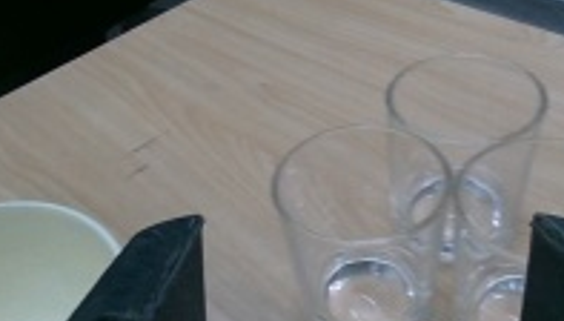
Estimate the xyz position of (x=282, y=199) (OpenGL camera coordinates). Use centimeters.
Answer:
(0.0, -1.6, -25.5)

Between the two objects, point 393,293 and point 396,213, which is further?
point 396,213

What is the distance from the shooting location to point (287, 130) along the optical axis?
428 mm

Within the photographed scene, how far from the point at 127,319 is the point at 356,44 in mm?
452

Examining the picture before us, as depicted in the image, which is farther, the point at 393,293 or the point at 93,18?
the point at 93,18

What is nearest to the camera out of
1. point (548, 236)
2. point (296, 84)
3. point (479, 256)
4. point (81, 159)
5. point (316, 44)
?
point (548, 236)

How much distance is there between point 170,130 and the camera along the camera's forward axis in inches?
17.54

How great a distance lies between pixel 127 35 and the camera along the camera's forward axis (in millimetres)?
559

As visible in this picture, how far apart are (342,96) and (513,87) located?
16.8cm

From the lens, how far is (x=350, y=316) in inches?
10.56

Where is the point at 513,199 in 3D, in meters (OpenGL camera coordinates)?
(0.104, -0.017, -0.272)

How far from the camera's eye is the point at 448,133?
0.310 m

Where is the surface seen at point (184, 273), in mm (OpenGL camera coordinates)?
(-13, -16, -85)

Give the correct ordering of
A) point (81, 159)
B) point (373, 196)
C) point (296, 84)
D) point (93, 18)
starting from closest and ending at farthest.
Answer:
1. point (373, 196)
2. point (81, 159)
3. point (296, 84)
4. point (93, 18)

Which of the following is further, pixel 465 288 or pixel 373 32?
pixel 373 32

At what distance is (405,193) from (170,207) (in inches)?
6.08

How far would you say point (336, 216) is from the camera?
29.8 centimetres

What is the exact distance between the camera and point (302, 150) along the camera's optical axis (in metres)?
0.274

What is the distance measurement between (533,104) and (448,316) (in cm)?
10.8

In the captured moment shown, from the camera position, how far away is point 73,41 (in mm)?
1632

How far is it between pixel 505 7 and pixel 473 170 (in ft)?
4.900

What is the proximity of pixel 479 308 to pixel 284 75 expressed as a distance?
27.5cm

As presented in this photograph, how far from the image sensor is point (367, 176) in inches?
11.58
